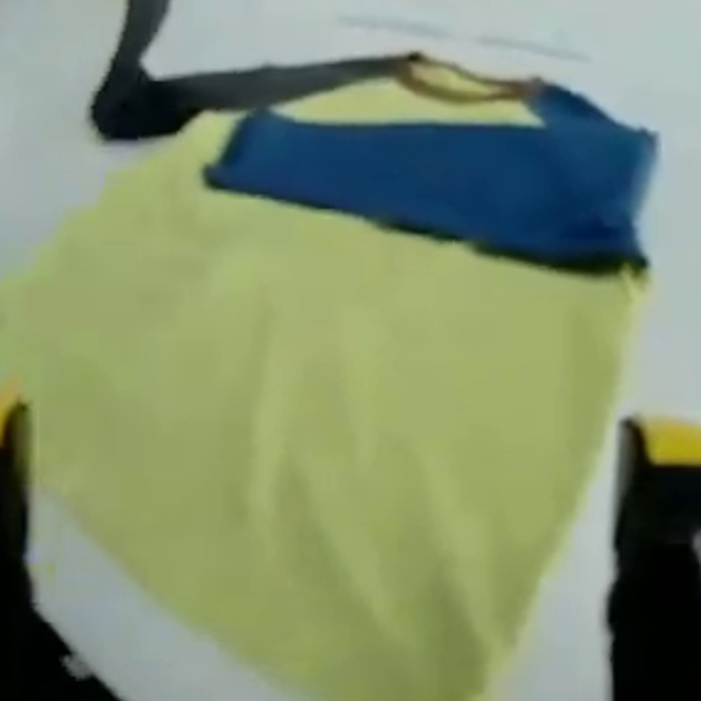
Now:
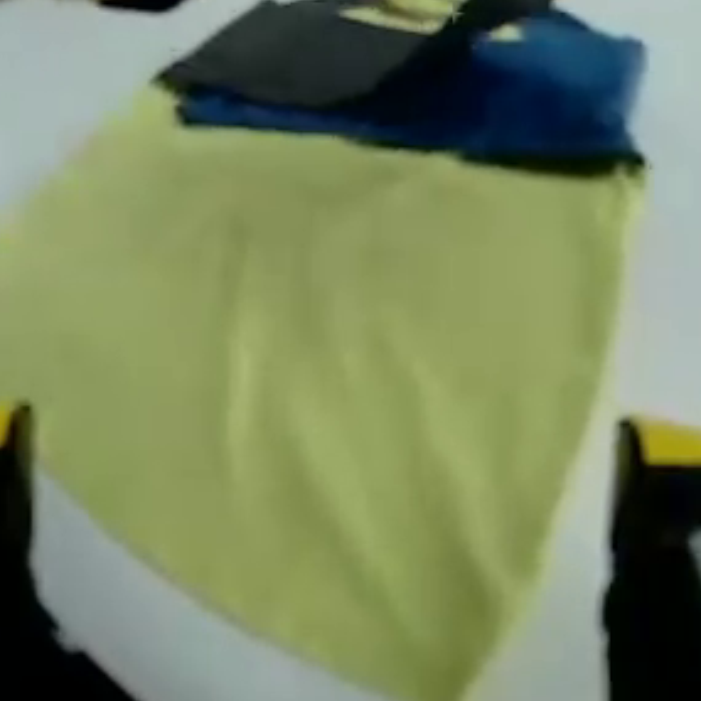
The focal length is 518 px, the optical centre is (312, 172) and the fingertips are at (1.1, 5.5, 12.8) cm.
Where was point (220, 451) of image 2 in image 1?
[232, 503]
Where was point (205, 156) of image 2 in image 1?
[227, 220]
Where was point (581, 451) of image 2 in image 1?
[574, 520]
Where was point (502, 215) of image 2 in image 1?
[510, 307]
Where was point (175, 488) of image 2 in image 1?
[189, 534]
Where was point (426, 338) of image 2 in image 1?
[432, 417]
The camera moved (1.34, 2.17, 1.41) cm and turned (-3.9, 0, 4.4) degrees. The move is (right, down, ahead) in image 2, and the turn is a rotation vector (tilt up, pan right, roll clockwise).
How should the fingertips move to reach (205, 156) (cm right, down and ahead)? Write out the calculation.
In image 1: (227, 220)
Lens distortion: small
Without the rotation = (227, 220) rotated by (3.9, 0, -4.4) degrees = (230, 191)
Disparity in y = 191 - 156 = 35 px
Pixels from centre = 191 - 172 = 19 px
Depth = (focal length × move down - pixels from centre × move ahead) / disparity = (518 × 2.17 - 19 × 1.41) / 35 = (1124.06 - 26.79) / 35 = 1097.27 / 35 = 31.4 cm
Right of the camera = (x - centre x) × depth / focal length = (205 - 312) × 31.4 / 518 = -6.5 cm
Down from the camera = (y - centre y) × depth / focal length = (156 - 172) × 31.4 / 518 = -1.0 cm
Offset = (right, down, depth) - fingertips = (-6.5, -1.0, 31.4) - (1.1, 5.5, 12.8) = (-7.6, -6.5, 18.6) cm
Between the fingers? no
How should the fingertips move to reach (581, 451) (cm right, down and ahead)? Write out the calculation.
In image 1: (574, 520)
Lens distortion: too large to triangulate
Depth ≈ 13.7 cm
Right of the camera ≈ 8.9 cm
Down from the camera ≈ 9.3 cm
Offset = (right, down, depth) - fingertips = (8.9, 9.3, 13.7) - (1.1, 5.5, 12.8) = (7.8, 3.8, 0.9) cm
Between the fingers? no
